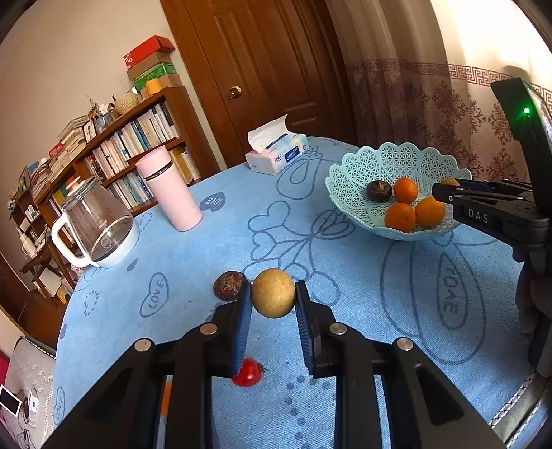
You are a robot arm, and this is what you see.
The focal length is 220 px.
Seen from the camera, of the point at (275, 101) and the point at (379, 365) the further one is the point at (275, 101).
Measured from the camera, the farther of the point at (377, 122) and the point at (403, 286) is the point at (377, 122).
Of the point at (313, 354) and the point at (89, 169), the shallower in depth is the point at (313, 354).
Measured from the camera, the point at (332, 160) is 43.7 centimeters away.
